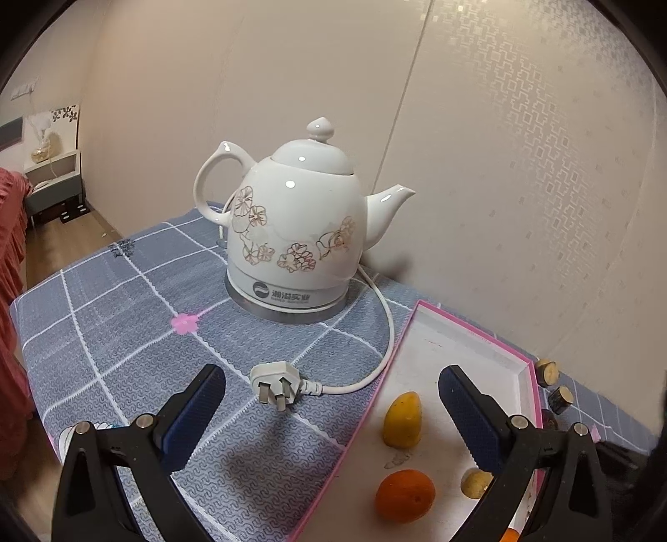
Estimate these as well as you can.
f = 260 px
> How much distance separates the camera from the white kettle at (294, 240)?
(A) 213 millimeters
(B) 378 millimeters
A
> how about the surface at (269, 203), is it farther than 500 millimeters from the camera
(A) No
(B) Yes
A
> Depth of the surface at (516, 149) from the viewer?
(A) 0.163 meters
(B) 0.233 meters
B
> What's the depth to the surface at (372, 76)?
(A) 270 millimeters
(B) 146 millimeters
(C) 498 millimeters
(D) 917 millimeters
A
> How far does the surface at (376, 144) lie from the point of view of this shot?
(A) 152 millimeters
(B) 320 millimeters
B
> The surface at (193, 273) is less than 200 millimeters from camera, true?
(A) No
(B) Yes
A
